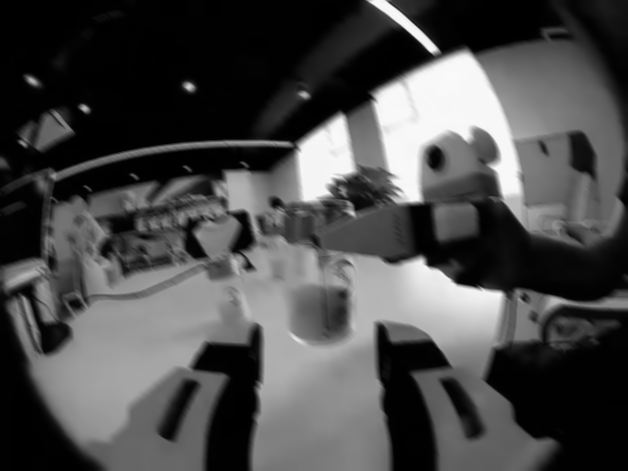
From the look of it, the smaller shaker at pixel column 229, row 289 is 8.9 in from the camera.
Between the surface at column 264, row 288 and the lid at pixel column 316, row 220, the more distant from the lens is the surface at column 264, row 288.
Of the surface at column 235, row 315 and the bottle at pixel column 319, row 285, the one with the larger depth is the surface at column 235, row 315.
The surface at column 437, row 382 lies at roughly 1.9 in from the camera.
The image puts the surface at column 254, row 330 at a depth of 4.0 in.
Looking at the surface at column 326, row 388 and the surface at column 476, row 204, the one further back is the surface at column 326, row 388.
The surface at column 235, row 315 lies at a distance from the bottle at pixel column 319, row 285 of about 6.9 in.
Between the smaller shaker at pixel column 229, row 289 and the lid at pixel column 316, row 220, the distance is 7.0 in.
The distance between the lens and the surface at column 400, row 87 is 85.0 in.
